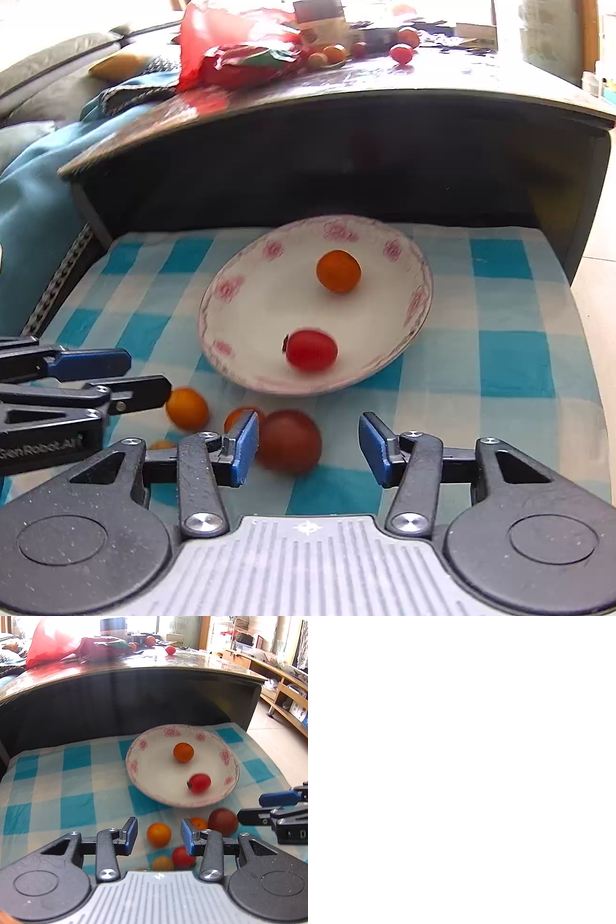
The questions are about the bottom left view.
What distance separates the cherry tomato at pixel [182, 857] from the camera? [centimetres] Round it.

18 cm

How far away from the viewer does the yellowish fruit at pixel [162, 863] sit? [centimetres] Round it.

18 cm

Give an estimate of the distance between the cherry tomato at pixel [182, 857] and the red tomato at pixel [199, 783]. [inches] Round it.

4 in

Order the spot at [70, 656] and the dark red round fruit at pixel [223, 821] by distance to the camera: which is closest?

The dark red round fruit at pixel [223, 821]

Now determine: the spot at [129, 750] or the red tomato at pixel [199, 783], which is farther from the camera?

The spot at [129, 750]

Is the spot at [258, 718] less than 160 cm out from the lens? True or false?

True

